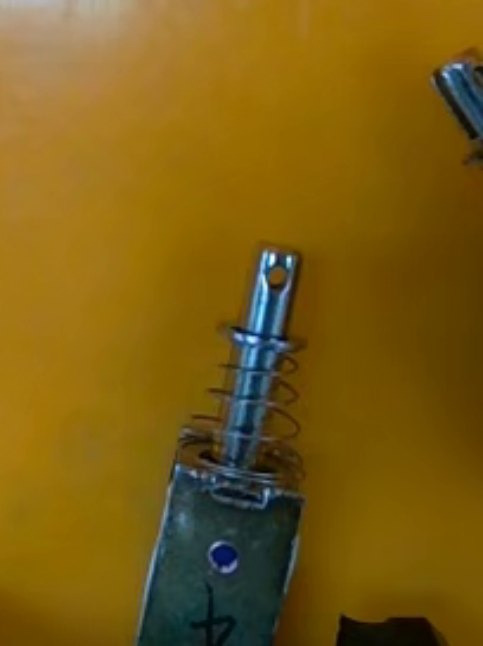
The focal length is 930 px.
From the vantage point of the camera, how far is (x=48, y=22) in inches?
3.80

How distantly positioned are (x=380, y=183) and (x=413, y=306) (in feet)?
0.046

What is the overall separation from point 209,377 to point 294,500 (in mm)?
18

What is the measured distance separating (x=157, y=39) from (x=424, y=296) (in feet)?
0.133

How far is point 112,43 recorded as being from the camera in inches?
3.83

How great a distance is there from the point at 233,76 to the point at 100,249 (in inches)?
0.94

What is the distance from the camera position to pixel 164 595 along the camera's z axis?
9.7 centimetres

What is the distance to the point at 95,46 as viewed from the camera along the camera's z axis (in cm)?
9.7

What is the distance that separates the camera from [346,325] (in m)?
0.105

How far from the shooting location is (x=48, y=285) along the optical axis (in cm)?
10.3

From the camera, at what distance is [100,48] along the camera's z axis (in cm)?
9.7

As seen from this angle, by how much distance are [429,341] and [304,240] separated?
0.70 inches

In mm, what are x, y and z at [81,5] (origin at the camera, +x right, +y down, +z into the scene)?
(-17, -34, 96)

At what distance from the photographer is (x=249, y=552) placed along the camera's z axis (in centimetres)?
9.6

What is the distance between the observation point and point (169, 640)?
0.098 metres

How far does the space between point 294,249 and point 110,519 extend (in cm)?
3.8

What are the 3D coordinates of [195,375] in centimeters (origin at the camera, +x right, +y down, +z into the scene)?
(-0.5, 0.6, 10.6)

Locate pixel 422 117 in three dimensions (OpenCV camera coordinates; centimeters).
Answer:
(1.9, -2.2, 10.0)
